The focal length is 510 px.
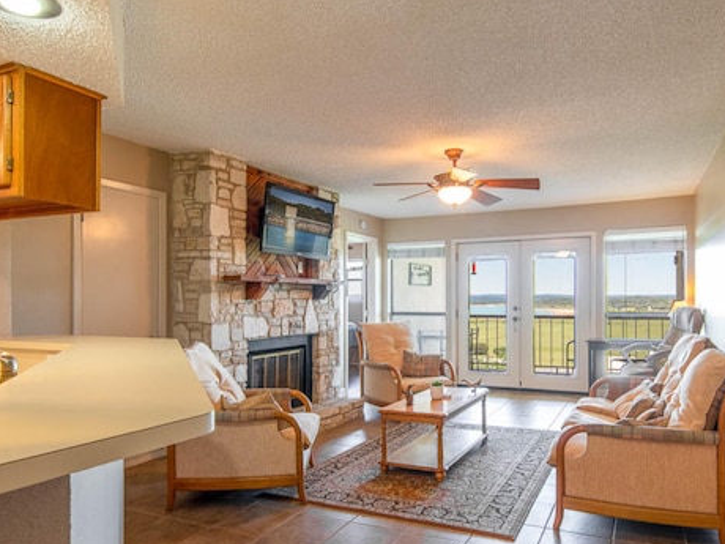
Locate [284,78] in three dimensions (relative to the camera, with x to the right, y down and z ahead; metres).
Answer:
(-0.42, -1.06, 2.95)

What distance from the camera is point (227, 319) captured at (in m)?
4.49

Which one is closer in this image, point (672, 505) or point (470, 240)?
point (672, 505)

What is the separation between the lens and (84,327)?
12.9 ft

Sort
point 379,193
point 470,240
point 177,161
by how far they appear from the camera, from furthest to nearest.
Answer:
point 470,240 > point 379,193 > point 177,161

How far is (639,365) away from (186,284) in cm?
426

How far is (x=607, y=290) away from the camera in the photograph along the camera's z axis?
629 centimetres

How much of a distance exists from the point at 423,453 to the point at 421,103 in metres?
2.46

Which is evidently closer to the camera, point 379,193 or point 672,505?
point 672,505

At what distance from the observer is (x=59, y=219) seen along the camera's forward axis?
3.81 meters

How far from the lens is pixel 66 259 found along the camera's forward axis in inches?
152

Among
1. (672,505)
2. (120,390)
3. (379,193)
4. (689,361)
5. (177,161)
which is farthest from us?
(379,193)

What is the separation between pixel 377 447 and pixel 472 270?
140 inches

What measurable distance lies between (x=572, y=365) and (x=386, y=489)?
160 inches

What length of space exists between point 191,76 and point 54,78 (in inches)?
25.7

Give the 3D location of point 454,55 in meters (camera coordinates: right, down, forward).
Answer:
(0.47, -1.08, 2.60)

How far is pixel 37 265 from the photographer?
144 inches

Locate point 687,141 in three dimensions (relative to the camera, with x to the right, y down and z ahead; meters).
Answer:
(2.52, -1.01, 3.79)

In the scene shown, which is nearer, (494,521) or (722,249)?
(494,521)

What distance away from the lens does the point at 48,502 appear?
0.96 m

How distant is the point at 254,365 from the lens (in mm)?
4873

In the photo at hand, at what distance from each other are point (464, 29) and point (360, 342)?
3945mm

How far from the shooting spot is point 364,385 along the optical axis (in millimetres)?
5399
